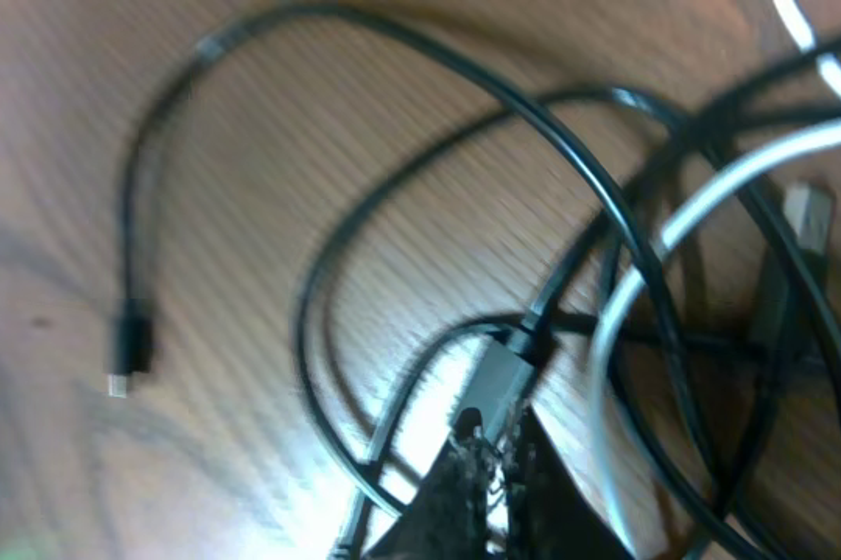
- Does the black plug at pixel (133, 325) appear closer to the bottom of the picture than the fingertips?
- no
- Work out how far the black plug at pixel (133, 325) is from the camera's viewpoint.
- 0.170 m
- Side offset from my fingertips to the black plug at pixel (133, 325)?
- 0.119 m to the left
